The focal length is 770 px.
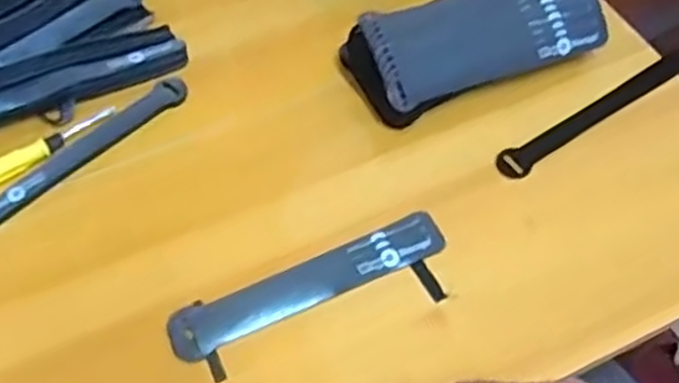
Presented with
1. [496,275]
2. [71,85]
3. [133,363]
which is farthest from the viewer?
[71,85]

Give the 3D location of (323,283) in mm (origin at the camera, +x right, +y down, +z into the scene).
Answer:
(-11, 65, 539)

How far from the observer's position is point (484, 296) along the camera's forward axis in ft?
1.752

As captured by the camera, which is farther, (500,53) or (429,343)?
(500,53)

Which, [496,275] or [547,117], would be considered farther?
[547,117]

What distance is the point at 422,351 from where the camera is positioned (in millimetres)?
512

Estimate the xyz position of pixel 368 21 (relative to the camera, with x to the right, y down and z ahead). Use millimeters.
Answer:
(23, -133, 604)

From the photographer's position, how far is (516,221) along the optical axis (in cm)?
57.2

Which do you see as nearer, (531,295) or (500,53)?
(531,295)

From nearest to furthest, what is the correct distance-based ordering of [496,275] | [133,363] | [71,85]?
[133,363]
[496,275]
[71,85]

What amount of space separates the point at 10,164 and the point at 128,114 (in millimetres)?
98

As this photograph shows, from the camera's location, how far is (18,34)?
0.630 m

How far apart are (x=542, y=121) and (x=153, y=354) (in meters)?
0.371

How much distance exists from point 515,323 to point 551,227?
0.088 metres

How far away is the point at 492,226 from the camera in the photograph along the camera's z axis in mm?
566

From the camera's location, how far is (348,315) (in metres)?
0.524

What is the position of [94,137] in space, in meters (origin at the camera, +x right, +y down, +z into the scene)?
(-0.195, -0.042, 0.609)

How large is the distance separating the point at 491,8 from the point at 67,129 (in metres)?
0.356

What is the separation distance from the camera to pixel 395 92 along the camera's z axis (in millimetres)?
588

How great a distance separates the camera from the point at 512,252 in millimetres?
559

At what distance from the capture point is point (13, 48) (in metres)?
0.629

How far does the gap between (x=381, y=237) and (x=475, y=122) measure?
155 millimetres

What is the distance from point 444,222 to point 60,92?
0.320 metres
